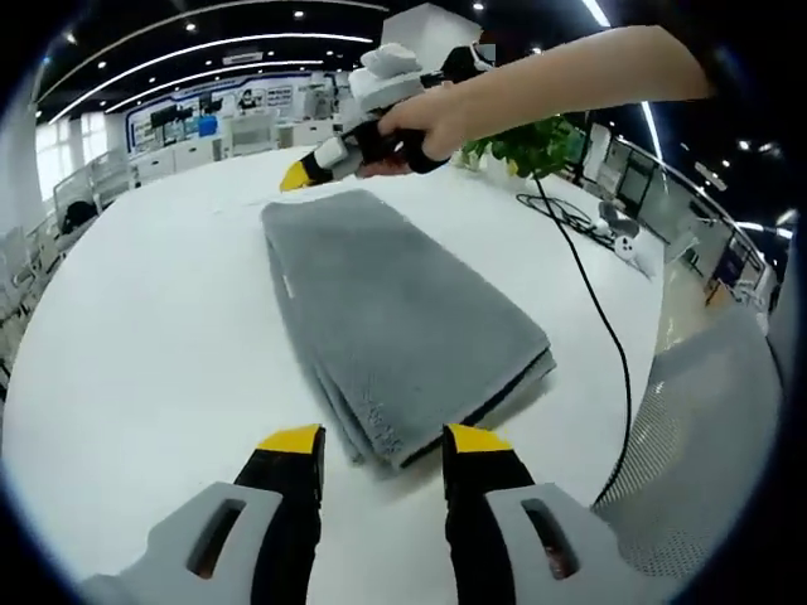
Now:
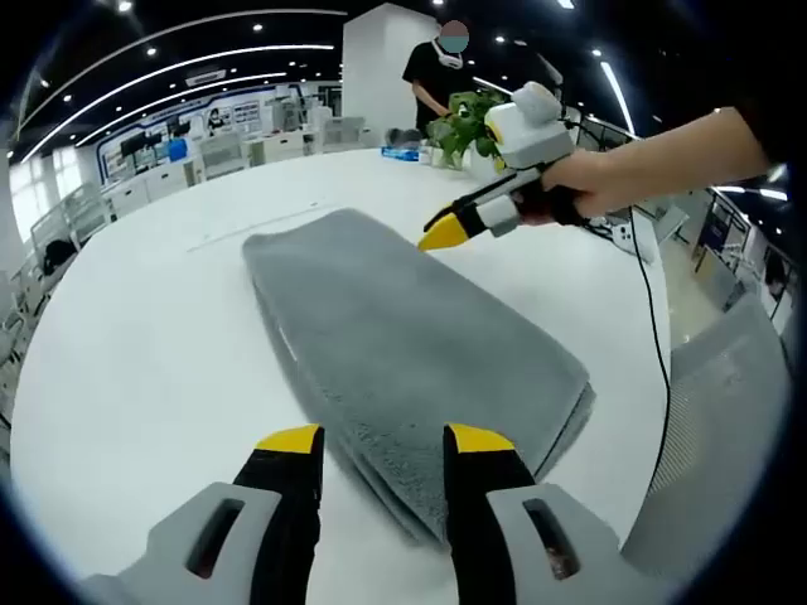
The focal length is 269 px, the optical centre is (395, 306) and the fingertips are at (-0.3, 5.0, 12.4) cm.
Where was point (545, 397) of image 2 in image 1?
[504, 355]
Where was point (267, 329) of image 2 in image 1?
[278, 295]
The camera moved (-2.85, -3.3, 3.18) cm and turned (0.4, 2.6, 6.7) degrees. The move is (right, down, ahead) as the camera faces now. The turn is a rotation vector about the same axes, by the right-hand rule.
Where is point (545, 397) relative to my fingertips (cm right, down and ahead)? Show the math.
Match in image 1: (504, 355)
Lens distortion: too large to triangulate
Depth by eye ≈ 16.6 cm
Right of the camera ≈ 11.0 cm
Down from the camera ≈ 6.7 cm
From the fingertips = (right, down, depth) − fingertips = (11.0, 6.7, 16.6) − (-0.3, 5.0, 12.4) = (11.3, 1.7, 4.2) cm
Between the fingers? no
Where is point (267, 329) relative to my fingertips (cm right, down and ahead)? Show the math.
Match in image 1: (278, 295)
Lens distortion: too large to triangulate
Depth by eye ≈ 21.2 cm
Right of the camera ≈ -11.0 cm
Down from the camera ≈ 2.0 cm
From the fingertips = (right, down, depth) − fingertips = (-11.0, 2.0, 21.2) − (-0.3, 5.0, 12.4) = (-10.7, -3.0, 8.8) cm
Between the fingers? no
